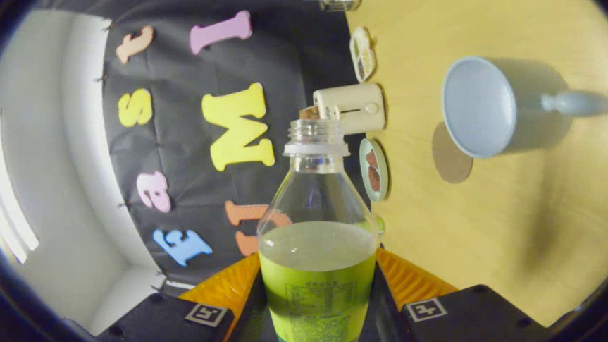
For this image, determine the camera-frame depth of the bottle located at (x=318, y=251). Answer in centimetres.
about 9.8 centimetres
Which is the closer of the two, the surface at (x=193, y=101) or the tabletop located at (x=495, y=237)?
the tabletop located at (x=495, y=237)
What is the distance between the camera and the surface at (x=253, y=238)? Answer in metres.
about 1.011 metres
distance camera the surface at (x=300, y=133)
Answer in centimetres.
about 11.1 centimetres
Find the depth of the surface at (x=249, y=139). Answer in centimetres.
about 87.1 centimetres
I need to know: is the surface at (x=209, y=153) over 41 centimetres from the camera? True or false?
true
